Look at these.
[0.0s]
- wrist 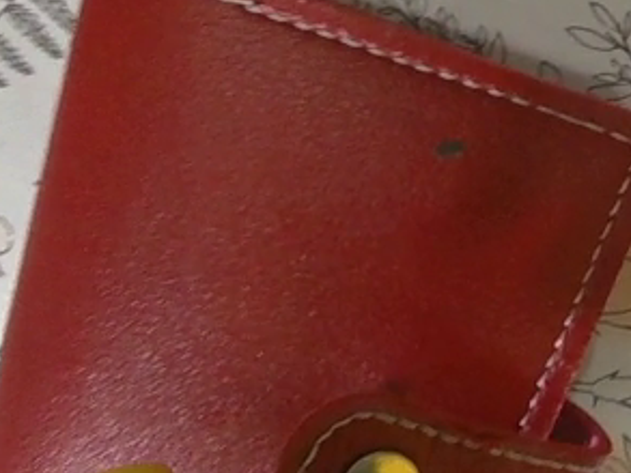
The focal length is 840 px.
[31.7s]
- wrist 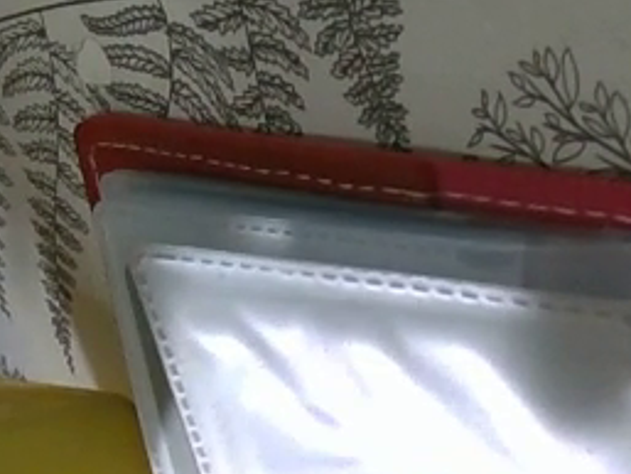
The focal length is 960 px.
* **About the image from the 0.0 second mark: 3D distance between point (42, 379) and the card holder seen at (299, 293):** 1.6 inches
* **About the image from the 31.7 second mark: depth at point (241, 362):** 4.3 inches
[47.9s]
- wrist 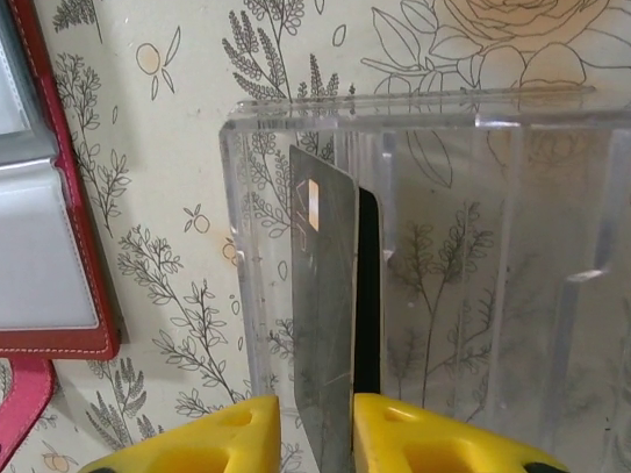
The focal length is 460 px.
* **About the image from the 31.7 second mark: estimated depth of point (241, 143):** 4.3 inches
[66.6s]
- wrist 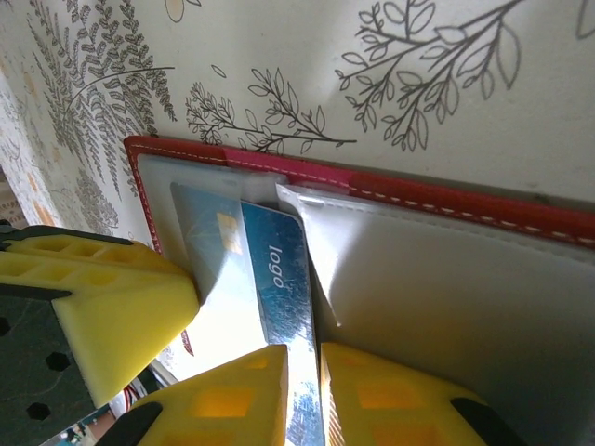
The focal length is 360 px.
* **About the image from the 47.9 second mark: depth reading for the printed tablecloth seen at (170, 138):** 5.6 inches
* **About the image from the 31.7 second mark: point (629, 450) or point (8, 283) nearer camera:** point (629, 450)
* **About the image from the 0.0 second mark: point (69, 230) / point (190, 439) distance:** 1.2 inches
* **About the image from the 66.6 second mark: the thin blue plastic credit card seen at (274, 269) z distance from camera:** 3.7 inches
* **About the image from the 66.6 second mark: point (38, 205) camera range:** 14.9 inches
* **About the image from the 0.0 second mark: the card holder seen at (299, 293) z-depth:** 4.1 inches
